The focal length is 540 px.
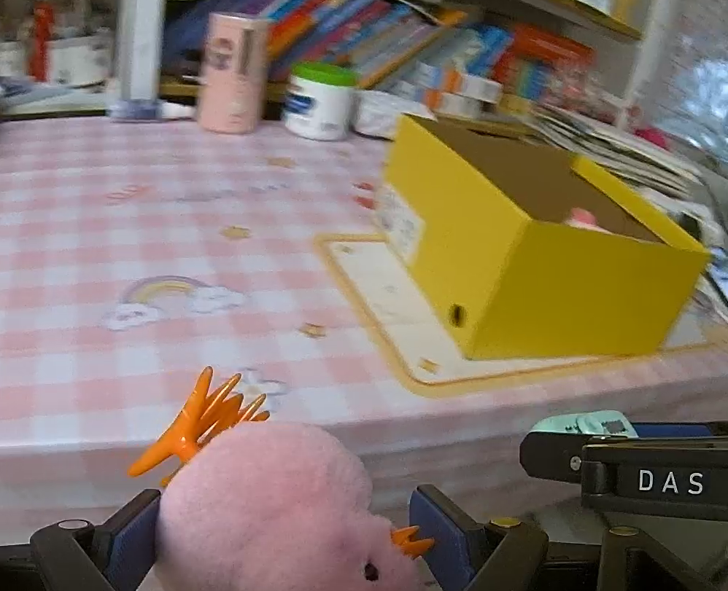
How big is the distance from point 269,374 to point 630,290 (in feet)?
0.959

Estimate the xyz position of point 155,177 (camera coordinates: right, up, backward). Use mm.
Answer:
(-215, 130, -538)

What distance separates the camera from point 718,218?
139.9cm

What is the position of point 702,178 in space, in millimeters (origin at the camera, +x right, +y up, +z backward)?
(988, 367, -1341)

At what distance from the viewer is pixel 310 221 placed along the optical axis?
0.523 metres

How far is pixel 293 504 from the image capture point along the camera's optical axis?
116mm

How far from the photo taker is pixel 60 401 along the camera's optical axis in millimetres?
268

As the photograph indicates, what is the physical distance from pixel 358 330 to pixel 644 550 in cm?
31.9

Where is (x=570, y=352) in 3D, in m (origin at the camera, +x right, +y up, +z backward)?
(0.173, -0.043, -0.429)

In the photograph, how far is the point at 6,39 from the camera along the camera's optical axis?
71.1 cm

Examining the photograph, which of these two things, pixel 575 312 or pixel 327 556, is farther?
pixel 575 312

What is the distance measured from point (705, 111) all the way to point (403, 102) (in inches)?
53.84

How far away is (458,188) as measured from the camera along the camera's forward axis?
16.13 inches

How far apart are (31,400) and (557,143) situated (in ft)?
2.870

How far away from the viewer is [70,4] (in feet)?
2.468

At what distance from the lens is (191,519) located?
0.363 feet

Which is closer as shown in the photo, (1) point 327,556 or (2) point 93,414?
(1) point 327,556

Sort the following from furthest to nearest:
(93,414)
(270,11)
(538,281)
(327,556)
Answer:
(270,11) → (538,281) → (93,414) → (327,556)

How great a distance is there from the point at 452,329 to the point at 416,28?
681 millimetres

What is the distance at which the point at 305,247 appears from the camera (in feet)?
1.564

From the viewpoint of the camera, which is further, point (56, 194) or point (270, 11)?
point (270, 11)

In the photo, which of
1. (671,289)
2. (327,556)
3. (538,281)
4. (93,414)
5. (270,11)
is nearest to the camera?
(327,556)

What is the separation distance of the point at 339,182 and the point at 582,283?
333 mm
